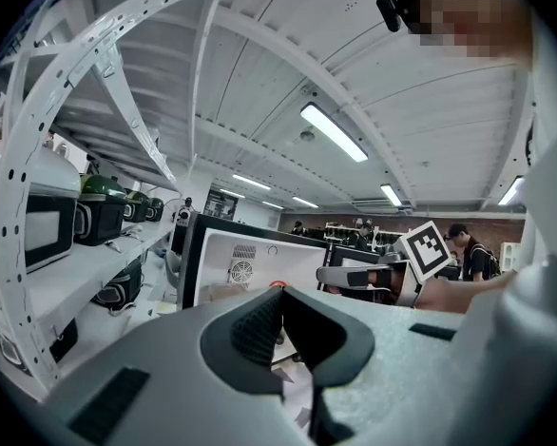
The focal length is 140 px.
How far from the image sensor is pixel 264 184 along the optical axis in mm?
4159

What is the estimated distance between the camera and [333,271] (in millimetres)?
196

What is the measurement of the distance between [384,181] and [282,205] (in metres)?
3.02

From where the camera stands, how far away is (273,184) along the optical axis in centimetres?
450.3

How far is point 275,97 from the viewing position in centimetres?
149.2

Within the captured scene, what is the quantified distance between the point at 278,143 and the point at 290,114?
821 millimetres

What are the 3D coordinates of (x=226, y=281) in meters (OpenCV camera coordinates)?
(-0.188, 0.216, 0.488)

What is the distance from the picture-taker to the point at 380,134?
1.59 meters

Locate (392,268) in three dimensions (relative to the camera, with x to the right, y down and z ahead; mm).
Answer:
(152, 62, 159)

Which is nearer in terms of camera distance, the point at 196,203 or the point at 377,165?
the point at 377,165

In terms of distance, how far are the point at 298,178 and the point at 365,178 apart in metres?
1.71

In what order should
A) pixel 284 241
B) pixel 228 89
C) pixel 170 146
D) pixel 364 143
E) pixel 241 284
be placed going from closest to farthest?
pixel 284 241 < pixel 241 284 < pixel 170 146 < pixel 228 89 < pixel 364 143

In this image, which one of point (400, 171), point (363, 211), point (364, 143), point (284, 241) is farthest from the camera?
point (363, 211)

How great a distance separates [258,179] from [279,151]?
1562 millimetres

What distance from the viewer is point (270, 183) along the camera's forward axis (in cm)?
441.3

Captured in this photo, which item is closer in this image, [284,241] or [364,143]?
[284,241]

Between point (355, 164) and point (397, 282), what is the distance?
3068 mm

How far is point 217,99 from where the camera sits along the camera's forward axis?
1612mm

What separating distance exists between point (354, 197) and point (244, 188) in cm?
349.5

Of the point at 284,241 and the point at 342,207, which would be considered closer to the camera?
the point at 284,241

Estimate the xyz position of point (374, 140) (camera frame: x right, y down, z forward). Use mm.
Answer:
(1293, -1107, 1556)

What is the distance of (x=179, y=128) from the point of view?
88.9cm

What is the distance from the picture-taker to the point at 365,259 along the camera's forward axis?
38.6 centimetres
